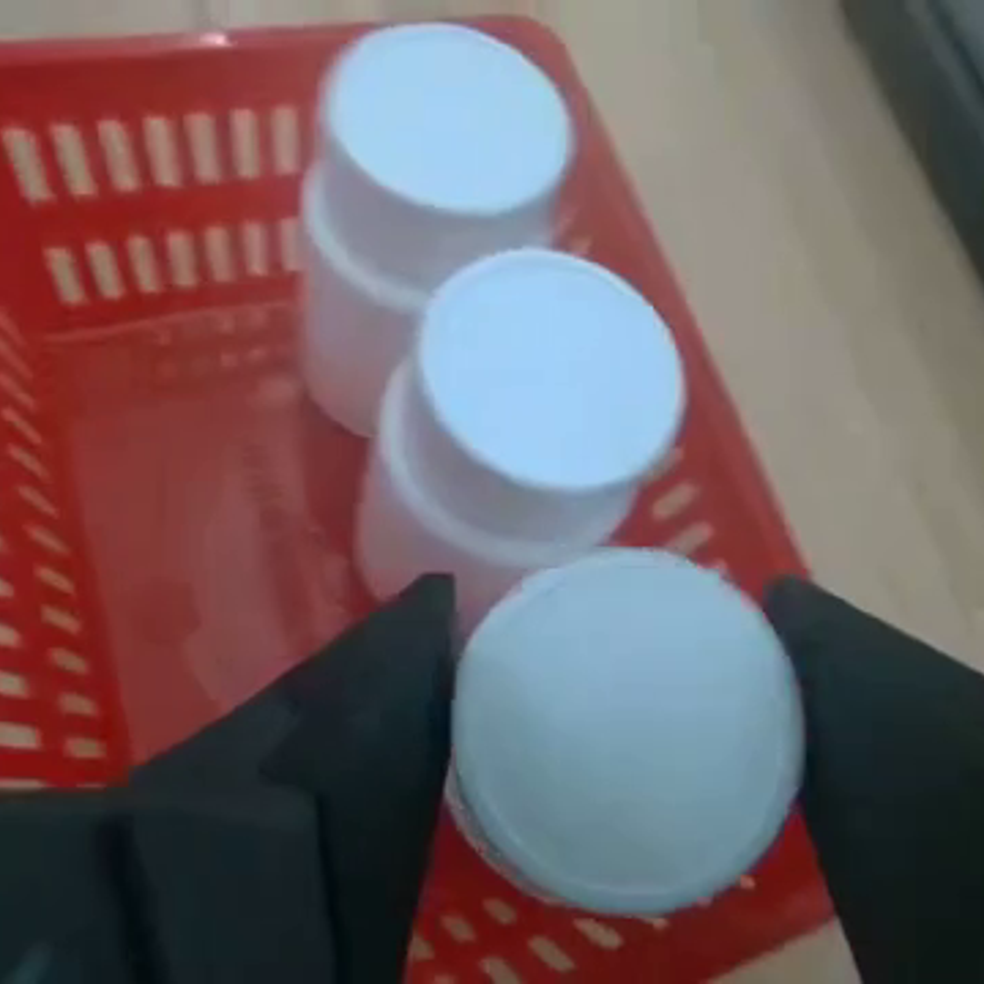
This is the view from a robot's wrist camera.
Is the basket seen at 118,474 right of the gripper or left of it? Left.
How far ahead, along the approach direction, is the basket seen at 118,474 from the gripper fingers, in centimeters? 6.0 cm.
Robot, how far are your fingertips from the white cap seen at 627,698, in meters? 0.021 m.
